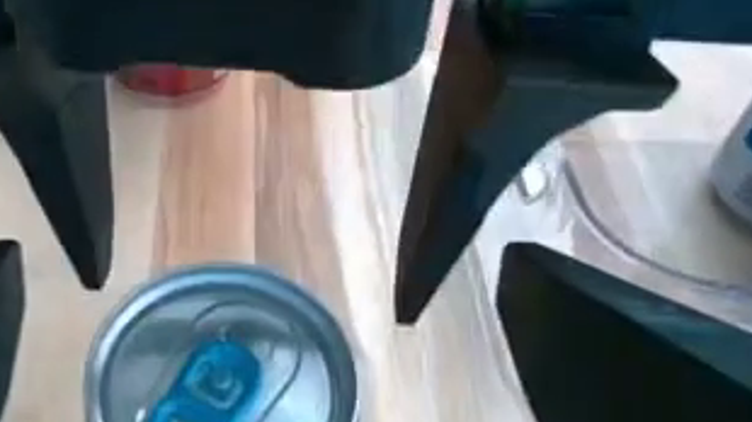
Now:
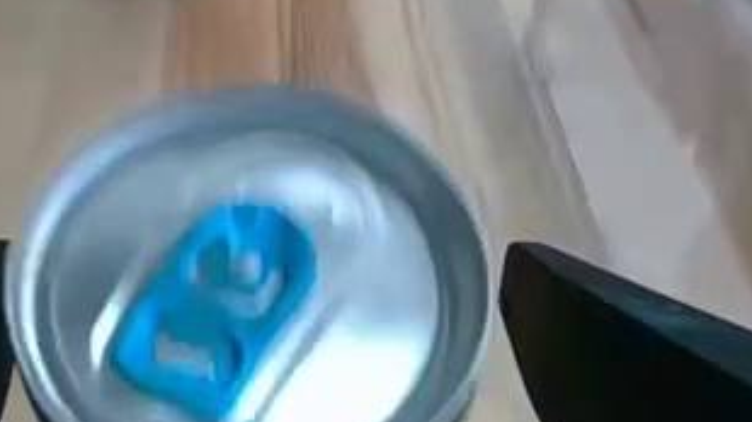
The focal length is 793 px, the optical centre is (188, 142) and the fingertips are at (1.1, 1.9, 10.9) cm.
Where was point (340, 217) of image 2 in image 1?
[278, 354]
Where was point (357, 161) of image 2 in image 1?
[303, 323]
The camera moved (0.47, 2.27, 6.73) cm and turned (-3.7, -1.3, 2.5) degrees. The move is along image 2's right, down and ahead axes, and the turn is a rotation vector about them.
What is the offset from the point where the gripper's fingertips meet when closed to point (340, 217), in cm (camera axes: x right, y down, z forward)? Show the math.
In image 1: (278, 354)
Lens distortion: small
Without the rotation = (278, 354) rotated by (3.7, 1.3, -2.5) degrees = (303, 296)
Shift in y = 296 - 217 = 79 px
Pixels from centre = 296 - 142 = 154 px
Depth = (focal length × move down - pixels from centre × move ahead) / shift = (793 × 2.27 - 154 × 6.73) / 79 = (1800.11 - 1036.42) / 79 = 763.69 / 79 = 9.7 cm
Right of the camera = (x - centre x) × depth / focal length = (340 - 188) × 9.7 / 793 = 1.9 cm
Down from the camera = (y - centre y) × depth / focal length = (217 - 142) × 9.7 / 793 = 0.9 cm
Offset = (right, down, depth) - fingertips = (1.9, 0.9, 9.7) - (1.1, 1.9, 10.9) = (0.8, -1.0, -1.2) cm
Is that point where the fingertips would close? maybe
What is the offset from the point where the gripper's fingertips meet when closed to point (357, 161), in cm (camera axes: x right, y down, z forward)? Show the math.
In image 1: (303, 323)
Lens distortion: small
Without the rotation = (303, 323) rotated by (3.7, 1.3, -2.5) degrees = (327, 265)
Shift in y = 265 - 161 = 104 px
Pixels from centre = 265 - 142 = 123 px
Depth = (focal length × move down - pixels from centre × move ahead) / shift = (793 × 2.27 - 123 × 6.73) / 104 = (1800.11 - 827.79) / 104 = 972.32 / 104 = 9.3 cm
Right of the camera = (x - centre x) × depth / focal length = (357 - 188) × 9.3 / 793 = 2.0 cm
Down from the camera = (y - centre y) × depth / focal length = (161 - 142) × 9.3 / 793 = 0.2 cm
Offset = (right, down, depth) - fingertips = (2.0, 0.2, 9.3) - (1.1, 1.9, 10.9) = (0.9, -1.7, -1.6) cm
Is that point where the fingertips would close? no
